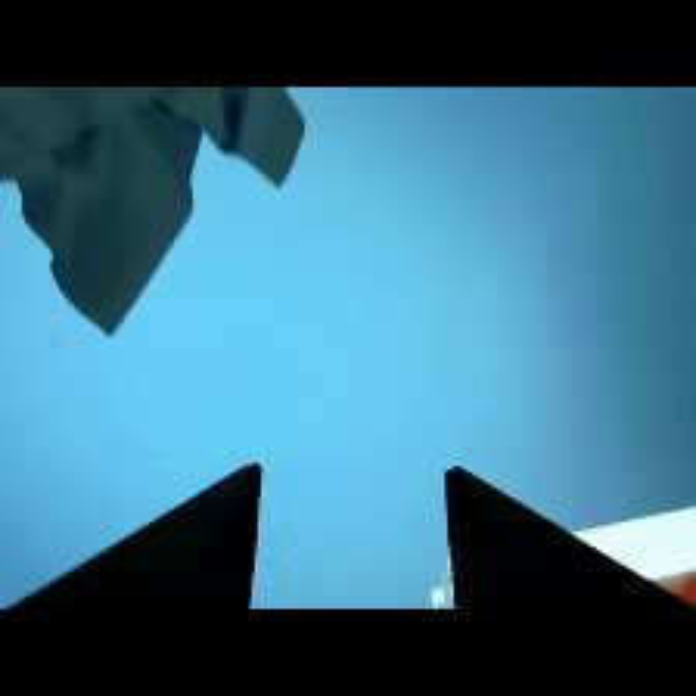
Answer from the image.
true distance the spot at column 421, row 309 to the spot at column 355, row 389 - 5cm.
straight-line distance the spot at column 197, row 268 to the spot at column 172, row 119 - 6cm.
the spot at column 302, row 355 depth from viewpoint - 33cm.
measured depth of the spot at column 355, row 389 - 34cm.
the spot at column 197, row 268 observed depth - 33cm.
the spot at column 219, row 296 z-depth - 33cm.
